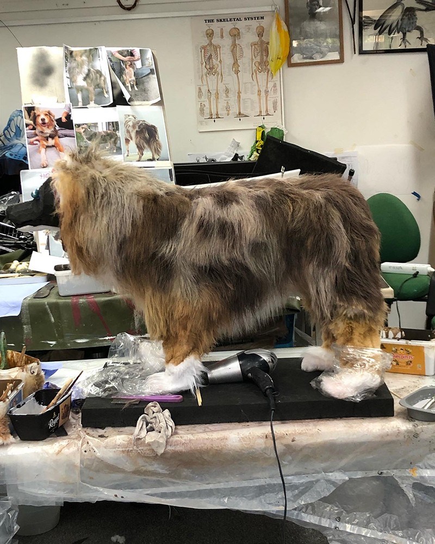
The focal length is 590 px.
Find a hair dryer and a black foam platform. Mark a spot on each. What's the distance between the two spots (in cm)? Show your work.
Hair dryer: pixel (241, 366), depth ≈ 178.5 cm
Black foam platform: pixel (244, 404), depth ≈ 165.5 cm
Offset across the image ≈ 8.5 cm
Depth offset = 178.5 − 165.5 = 13.0 cm
Straight-line distance = √(offset across the image² + depth offset²) = √(8.5² + 13.0²) = 15.5 cm
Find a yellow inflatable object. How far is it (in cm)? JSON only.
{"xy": [278, 44], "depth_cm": 330.8}
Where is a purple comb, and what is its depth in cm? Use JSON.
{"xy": [152, 398], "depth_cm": 168.8}
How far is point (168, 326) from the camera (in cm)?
168.8
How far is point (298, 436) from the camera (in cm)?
160.1
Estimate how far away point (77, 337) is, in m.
2.262
